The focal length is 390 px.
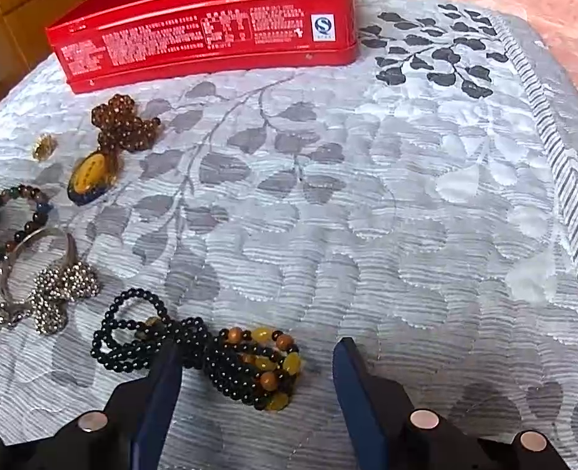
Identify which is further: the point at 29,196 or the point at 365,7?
the point at 365,7

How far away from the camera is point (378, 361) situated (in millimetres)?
125

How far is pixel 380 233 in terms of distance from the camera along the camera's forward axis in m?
0.16

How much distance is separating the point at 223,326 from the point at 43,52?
167.0 centimetres

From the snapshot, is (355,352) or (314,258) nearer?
(355,352)

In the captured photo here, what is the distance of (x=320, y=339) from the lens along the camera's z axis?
0.436ft

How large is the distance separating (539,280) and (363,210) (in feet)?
0.28

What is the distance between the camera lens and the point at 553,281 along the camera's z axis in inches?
5.27

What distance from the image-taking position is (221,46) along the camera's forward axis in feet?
0.81

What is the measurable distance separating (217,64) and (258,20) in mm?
48

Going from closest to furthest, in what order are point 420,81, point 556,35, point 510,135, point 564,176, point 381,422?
point 381,422 → point 564,176 → point 510,135 → point 420,81 → point 556,35

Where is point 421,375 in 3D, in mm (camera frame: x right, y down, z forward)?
(46, 47, 119)

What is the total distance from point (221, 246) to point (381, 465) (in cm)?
11.6

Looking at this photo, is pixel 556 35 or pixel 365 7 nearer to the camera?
pixel 365 7

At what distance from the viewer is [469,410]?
0.356 ft

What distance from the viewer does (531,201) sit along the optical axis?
0.16 m

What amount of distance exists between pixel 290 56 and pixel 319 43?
0.02 metres

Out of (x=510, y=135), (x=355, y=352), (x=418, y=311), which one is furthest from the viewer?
(x=510, y=135)

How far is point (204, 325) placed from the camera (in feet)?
0.43

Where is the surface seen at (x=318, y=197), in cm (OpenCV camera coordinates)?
(1.3, -1.7, 17.5)

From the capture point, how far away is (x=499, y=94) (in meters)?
0.22

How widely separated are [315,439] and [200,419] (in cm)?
3.9

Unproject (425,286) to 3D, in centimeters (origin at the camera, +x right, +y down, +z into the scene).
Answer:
(5.3, 1.9, 14.2)
